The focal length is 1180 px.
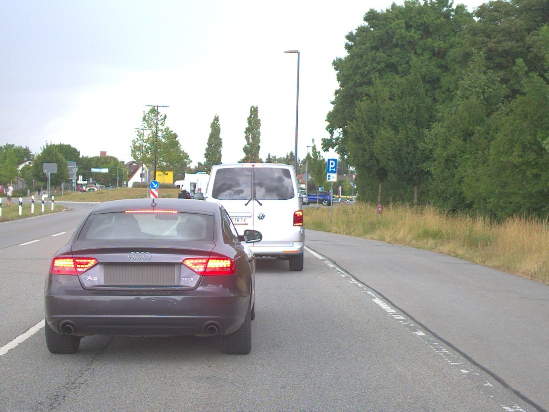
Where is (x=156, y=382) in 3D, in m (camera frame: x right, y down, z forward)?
(-0.93, 1.38, 9.23)

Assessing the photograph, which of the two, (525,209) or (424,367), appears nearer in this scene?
(424,367)

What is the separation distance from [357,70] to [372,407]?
2658 inches

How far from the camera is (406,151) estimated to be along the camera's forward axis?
5478 cm

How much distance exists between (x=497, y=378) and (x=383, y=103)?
52.7 m

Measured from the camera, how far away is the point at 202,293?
964cm

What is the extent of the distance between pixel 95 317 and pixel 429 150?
45527 millimetres

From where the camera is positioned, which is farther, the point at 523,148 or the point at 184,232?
the point at 523,148

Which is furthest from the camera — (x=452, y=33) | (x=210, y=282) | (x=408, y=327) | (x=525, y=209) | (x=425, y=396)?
(x=452, y=33)

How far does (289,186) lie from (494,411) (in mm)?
12911

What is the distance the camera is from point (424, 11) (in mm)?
75437

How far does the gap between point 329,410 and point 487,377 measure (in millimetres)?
1970

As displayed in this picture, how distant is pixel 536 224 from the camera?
30.4m

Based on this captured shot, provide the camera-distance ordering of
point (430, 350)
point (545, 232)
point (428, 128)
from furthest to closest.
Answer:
point (428, 128)
point (545, 232)
point (430, 350)

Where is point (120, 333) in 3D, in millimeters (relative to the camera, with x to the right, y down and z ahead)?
(-1270, 1045, 9668)

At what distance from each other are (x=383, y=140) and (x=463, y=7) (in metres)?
18.7

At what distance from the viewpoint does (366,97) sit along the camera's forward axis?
248 feet

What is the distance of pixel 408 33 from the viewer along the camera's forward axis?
73443 mm

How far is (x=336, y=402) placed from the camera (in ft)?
27.6

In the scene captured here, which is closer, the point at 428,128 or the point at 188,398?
the point at 188,398

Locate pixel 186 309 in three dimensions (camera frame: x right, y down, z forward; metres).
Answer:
(-0.72, 0.83, 9.55)

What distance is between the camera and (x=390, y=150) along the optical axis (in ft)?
184

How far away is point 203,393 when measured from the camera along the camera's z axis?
867 centimetres
